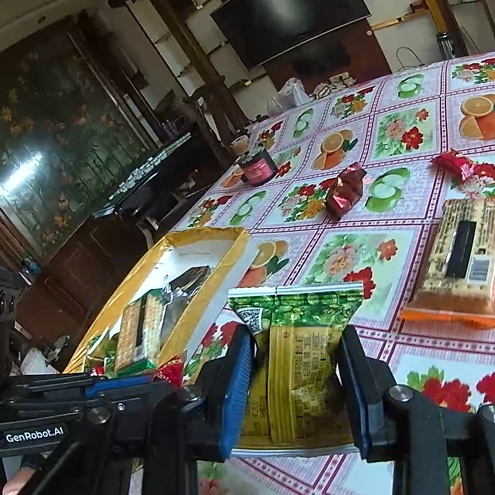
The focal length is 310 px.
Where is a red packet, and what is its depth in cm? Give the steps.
Location: (348, 189)
Edges: (327, 209), (364, 170)
Size in the image = sqrt((364 - 327)^2 + (209 - 170)^2) = 54 px
True size ≈ 6.1 cm
Distance = focal length * true size / size in the image = 310 * 6.1 / 54 = 35.0 cm
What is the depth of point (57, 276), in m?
2.25
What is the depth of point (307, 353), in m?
0.10
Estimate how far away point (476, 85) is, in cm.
34.0
